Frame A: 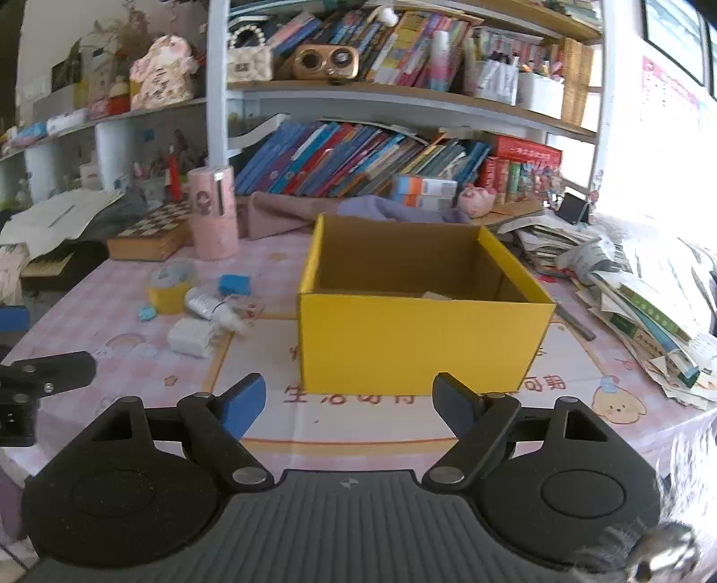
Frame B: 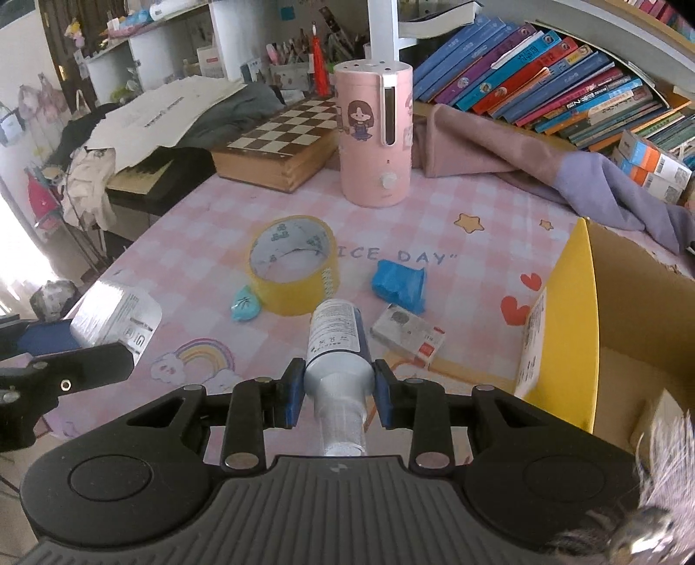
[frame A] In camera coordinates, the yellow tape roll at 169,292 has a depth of 413 mm.
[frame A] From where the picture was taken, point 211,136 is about 639 mm away.
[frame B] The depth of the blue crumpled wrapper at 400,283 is 274 mm.
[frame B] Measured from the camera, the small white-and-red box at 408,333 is 247 mm away.
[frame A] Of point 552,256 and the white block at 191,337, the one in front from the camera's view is the white block at 191,337.
